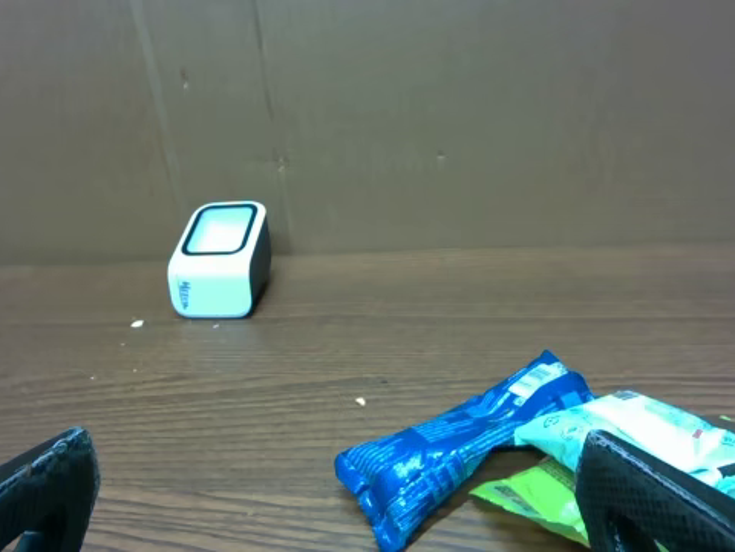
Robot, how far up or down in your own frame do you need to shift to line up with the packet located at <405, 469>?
down: 147 mm

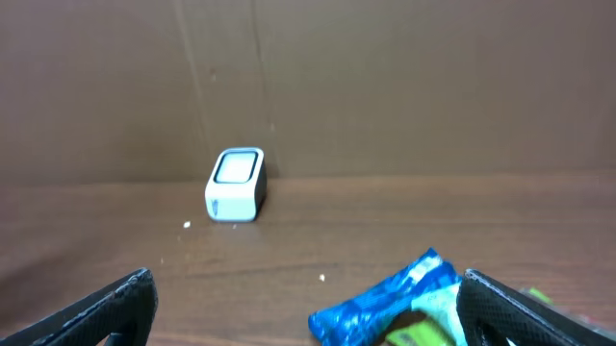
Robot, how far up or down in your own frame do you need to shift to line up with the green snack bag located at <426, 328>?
down: 201 mm

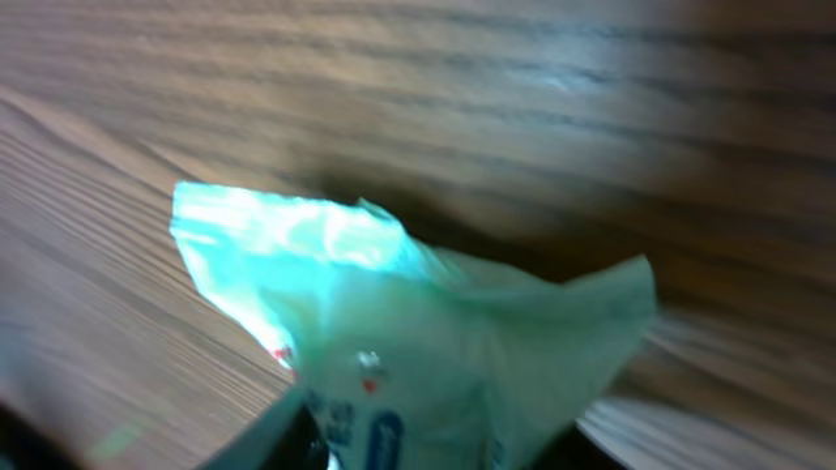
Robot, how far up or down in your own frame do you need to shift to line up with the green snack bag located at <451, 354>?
up: 19 mm

